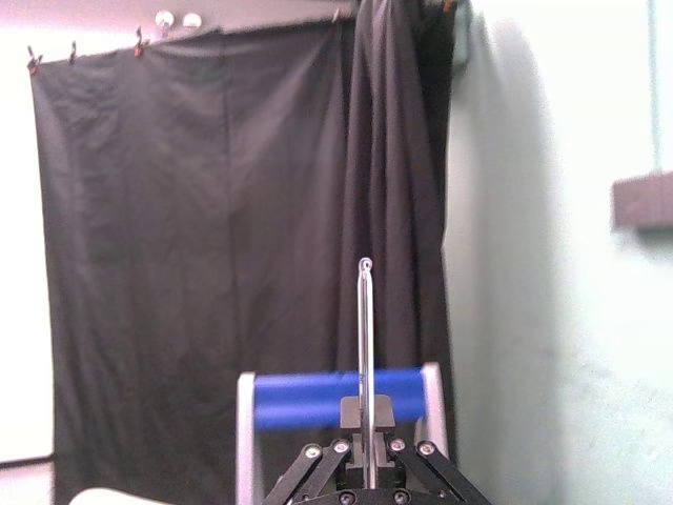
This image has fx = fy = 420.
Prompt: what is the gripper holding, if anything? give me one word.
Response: rod

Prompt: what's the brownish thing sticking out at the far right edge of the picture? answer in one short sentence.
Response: it's a blurry brownish block or ledge on the wall.

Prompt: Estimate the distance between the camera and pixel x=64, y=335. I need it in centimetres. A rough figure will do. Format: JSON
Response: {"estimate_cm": 140}

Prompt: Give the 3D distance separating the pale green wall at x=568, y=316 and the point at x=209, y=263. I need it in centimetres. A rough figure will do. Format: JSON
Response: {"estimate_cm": 103}

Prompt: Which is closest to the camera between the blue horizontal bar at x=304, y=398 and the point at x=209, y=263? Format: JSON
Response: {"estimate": "blue horizontal bar"}

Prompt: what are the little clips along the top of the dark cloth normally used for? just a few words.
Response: holding fabric in place

